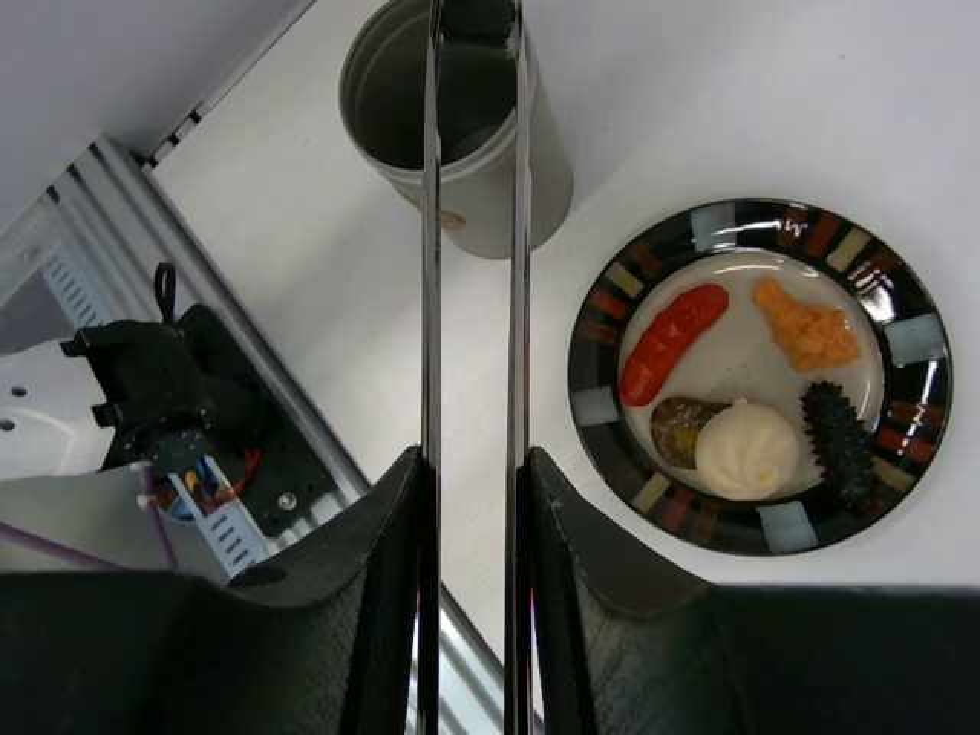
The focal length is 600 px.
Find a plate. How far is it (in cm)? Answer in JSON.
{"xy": [829, 261], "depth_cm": 37.3}
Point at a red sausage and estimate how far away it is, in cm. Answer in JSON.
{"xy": [695, 310], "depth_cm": 37.6}
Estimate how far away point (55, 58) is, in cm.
48.9
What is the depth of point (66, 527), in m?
0.521
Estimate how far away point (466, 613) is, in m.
0.428
